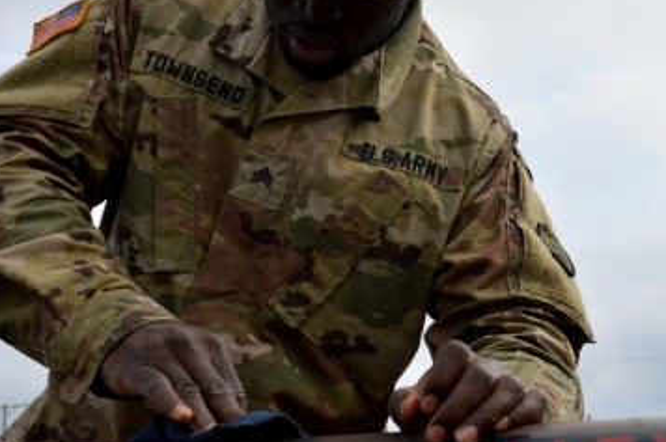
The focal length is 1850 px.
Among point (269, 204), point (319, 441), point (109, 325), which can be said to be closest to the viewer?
point (319, 441)

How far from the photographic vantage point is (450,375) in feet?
9.07

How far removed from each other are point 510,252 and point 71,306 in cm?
113

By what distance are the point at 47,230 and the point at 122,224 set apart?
575 mm

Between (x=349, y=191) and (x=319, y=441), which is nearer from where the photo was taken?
(x=319, y=441)

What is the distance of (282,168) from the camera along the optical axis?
3.97 meters

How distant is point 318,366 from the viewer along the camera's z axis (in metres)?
4.01

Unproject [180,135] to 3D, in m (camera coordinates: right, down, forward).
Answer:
(-0.33, -0.18, 3.99)

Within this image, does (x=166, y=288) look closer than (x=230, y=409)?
No

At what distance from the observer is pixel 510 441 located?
243 centimetres

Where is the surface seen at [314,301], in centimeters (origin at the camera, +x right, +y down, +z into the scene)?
(-4, 17, 397)

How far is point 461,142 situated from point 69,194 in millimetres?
901

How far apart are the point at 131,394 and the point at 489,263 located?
1166 millimetres

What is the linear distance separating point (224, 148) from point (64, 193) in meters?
0.46

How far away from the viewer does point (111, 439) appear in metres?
3.97

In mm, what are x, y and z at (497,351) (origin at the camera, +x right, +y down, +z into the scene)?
(333, 265, 3762)

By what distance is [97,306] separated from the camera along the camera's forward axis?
3227 millimetres

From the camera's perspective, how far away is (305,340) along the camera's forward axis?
13.1 ft

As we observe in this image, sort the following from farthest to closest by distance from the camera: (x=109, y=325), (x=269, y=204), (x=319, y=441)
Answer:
(x=269, y=204), (x=109, y=325), (x=319, y=441)

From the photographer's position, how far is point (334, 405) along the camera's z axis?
4.02m

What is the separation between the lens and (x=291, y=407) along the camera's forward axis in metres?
3.98

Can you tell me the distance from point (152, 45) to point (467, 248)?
82cm
